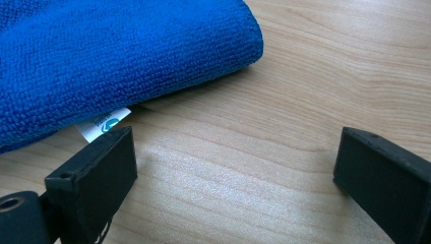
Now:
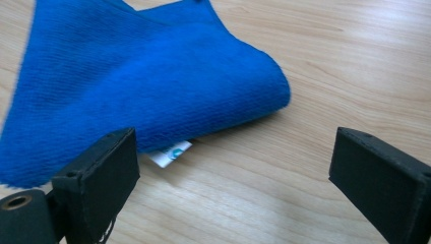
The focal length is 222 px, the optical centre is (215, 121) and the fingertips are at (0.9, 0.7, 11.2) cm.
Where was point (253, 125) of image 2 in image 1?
[218, 86]
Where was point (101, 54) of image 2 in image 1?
out of view
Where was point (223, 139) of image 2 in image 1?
[180, 106]
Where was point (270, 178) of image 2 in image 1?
[240, 150]
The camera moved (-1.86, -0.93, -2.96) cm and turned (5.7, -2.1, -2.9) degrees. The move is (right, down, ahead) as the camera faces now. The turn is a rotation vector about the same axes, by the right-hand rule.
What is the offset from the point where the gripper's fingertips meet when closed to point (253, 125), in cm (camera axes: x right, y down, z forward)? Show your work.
Same point in image 1: (218, 86)
Lens distortion: small
With the camera's turn undone = (218, 86) rotated by (-5.7, 2.1, 2.9) degrees = (227, 109)
Disparity in x = 227 - 253 = -26 px
Pixels from centre = 227 - 215 = 12 px
Depth = (focal length * move right - pixels from centre * move ahead) / disparity = (222 * (-1.86) - 12 * (-2.96)) / (-26) = (-412.92 - (-35.52)) / (-26) = -377.4 / (-26) = 14.5 cm
Right of the camera = (x - centre x) * depth / focal length = (253 - 215) * 14.5 / 222 = 2.5 cm
Down from the camera = (y - centre y) * depth / focal length = (125 - 121) * 14.5 / 222 = 0.3 cm
Offset = (right, down, depth) - fingertips = (2.5, 0.3, 14.5) - (0.9, 0.7, 11.2) = (1.6, -0.4, 3.3) cm
Between the fingers? no
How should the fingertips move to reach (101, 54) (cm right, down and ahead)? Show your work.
Same point in image 1: out of view, so can't triangulate
Depth: about 14.0 cm
Right of the camera = (x - centre x) * depth / focal length = (101 - 215) * 14.0 / 222 = -7.2 cm
Down from the camera = (y - centre y) * depth / focal length = (54 - 121) * 14.0 / 222 = -4.2 cm
Offset = (right, down, depth) - fingertips = (-7.2, -4.2, 14.0) - (0.9, 0.7, 11.2) = (-8.1, -4.9, 2.8) cm
Between the fingers? no
